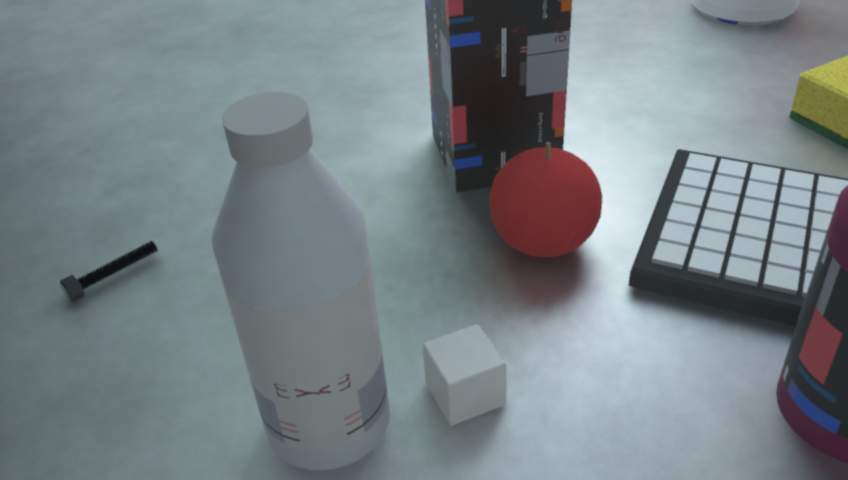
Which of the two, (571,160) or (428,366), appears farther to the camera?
(571,160)

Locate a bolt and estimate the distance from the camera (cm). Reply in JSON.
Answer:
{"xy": [104, 271], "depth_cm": 46.8}

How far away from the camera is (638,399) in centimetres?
38.3

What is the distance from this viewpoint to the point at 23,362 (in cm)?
42.6

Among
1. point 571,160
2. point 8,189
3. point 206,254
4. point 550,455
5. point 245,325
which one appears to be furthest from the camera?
point 8,189

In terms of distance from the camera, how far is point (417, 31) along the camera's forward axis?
2.362 ft

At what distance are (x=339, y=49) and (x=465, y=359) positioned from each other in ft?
1.339

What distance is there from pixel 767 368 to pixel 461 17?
24.4 cm

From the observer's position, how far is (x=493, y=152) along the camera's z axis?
0.509 metres

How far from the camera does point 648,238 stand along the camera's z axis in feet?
1.490

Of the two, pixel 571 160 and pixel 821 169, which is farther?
pixel 821 169

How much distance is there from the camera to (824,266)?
322 mm

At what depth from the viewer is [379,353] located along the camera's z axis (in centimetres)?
35.1

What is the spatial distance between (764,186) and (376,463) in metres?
0.287

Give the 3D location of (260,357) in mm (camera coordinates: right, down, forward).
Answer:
(-66, 47, 322)

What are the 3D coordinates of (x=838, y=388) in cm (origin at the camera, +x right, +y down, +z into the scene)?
(17.1, 6.1, 33.1)

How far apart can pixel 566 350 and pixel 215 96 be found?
0.378 m

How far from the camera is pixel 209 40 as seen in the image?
731mm

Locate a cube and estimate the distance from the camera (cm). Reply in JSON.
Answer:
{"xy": [465, 374], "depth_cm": 36.3}
